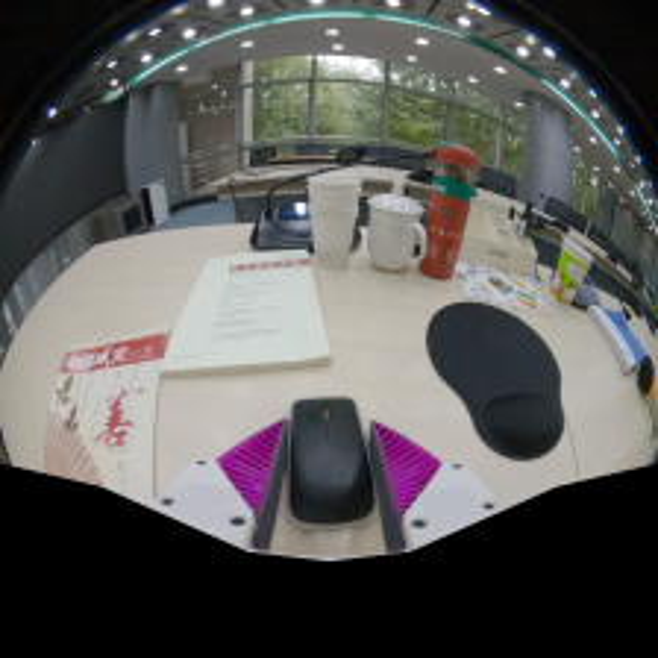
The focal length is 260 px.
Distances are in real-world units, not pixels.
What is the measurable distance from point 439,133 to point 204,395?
568.1cm

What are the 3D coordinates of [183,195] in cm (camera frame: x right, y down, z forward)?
(-299.4, -273.0, 411.8)

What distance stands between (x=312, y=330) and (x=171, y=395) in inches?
6.50

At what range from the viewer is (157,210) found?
3.090 metres

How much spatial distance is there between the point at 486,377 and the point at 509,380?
33mm

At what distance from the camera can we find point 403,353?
26.7cm

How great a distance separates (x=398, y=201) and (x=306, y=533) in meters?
0.398

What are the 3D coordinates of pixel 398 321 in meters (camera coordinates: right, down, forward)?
(0.084, -0.008, 0.309)

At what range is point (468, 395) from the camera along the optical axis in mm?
220

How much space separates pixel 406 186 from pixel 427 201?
0.521ft

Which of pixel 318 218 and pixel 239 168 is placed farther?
pixel 239 168

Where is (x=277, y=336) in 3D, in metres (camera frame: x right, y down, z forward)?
(-0.055, 0.008, 0.268)

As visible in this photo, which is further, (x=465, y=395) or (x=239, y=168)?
(x=239, y=168)

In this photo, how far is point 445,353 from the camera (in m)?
0.263

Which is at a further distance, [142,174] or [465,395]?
[142,174]

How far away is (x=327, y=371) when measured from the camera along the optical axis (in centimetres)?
24.9

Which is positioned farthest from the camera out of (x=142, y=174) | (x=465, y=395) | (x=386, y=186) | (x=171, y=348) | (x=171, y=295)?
(x=142, y=174)

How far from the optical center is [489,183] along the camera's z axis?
2.292 metres

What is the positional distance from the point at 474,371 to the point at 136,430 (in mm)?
348

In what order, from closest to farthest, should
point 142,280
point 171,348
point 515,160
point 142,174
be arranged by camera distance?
point 171,348 → point 142,280 → point 142,174 → point 515,160

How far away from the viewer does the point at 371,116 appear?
138.98 inches

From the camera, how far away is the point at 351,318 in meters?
0.310

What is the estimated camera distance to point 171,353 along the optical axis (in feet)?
0.796
